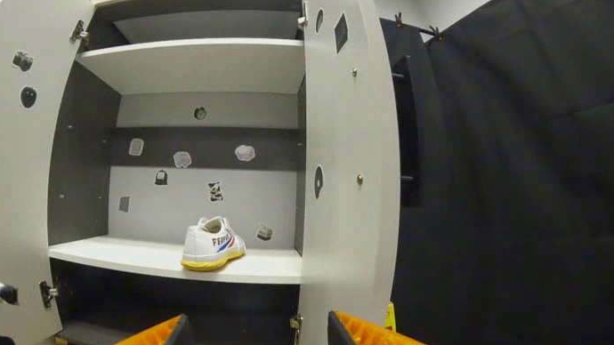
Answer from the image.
Depth-wise, which is further back, pixel [207, 267] or pixel [460, 79]? Answer: That's pixel [460, 79].
Compute the norm of the vector from pixel [106, 293] to pixel [242, 116]. Answer: Roughly 67.0 centimetres.
Could you tell me how far apart pixel [61, 26] and pixel [357, 334] really are? Answer: Approximately 66.4 centimetres.
depth of pixel [61, 26] Answer: Its depth is about 31.8 centimetres.
How far does pixel [351, 235] lie from the point of view of this shot? Answer: Pixel [351, 235] sits about 23.0 centimetres away.
which one closer to camera, pixel [106, 293] or pixel [357, 334]? Answer: Looks like pixel [357, 334].
